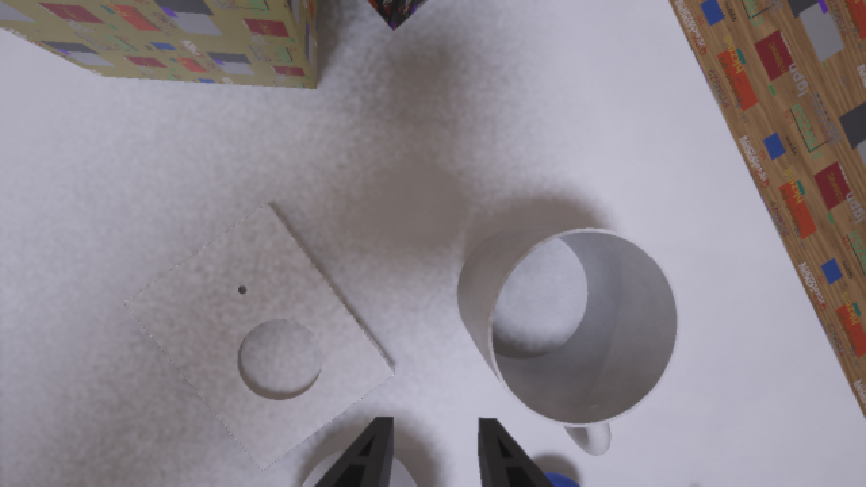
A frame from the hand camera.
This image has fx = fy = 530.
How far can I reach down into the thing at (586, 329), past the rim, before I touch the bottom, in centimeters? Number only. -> 7.8
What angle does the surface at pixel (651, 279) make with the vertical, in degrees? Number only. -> 1
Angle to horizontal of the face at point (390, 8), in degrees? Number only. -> 90
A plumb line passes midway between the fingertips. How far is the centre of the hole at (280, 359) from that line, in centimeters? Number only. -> 6.2
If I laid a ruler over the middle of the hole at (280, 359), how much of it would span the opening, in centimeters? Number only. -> 4.2
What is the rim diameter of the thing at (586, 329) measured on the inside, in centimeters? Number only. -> 7.7
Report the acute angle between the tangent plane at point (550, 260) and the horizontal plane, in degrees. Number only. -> 0
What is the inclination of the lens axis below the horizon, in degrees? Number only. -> 81
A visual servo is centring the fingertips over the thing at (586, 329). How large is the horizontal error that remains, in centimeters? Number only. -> 7.2
